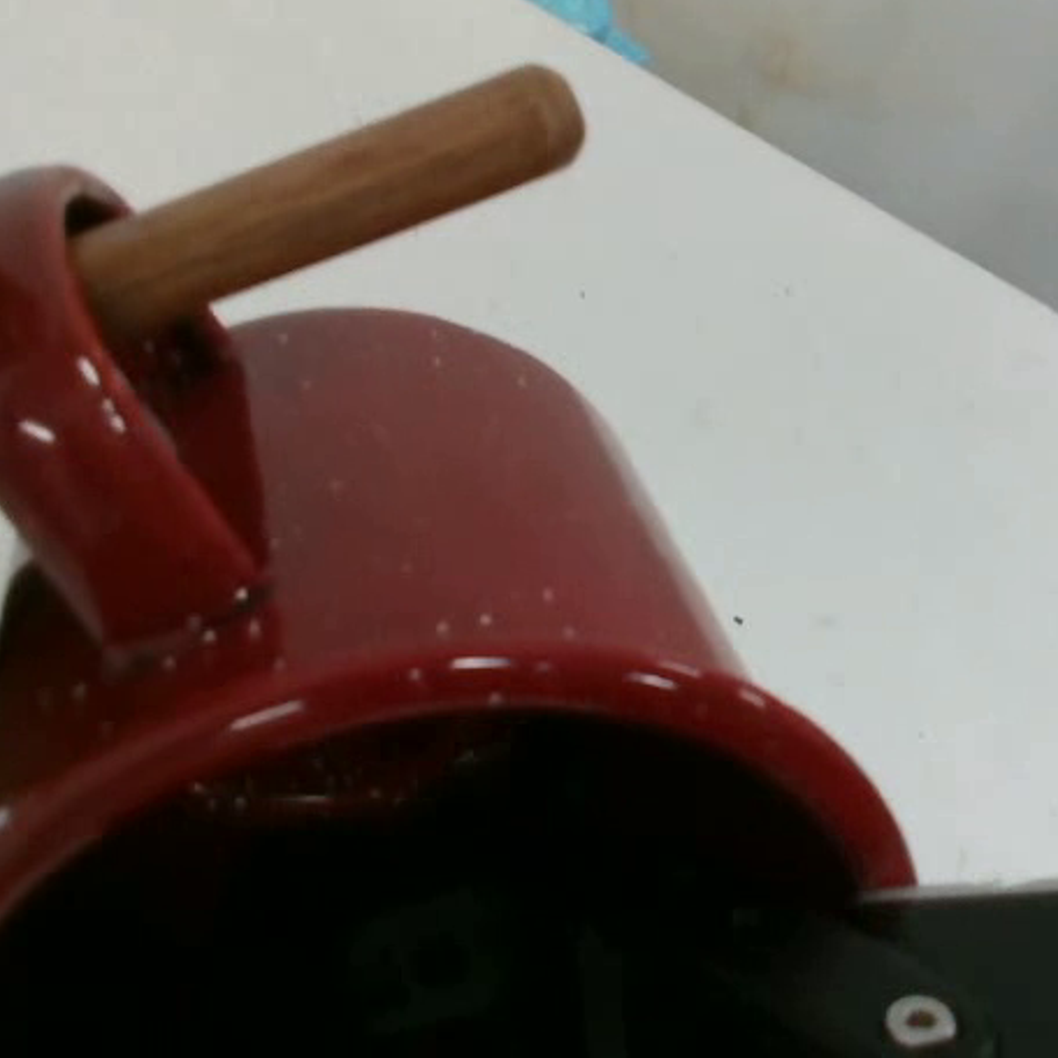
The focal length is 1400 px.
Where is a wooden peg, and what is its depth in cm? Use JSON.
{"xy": [332, 189], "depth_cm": 12.1}
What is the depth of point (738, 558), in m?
0.453
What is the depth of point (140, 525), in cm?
12.1
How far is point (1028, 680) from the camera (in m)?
0.455
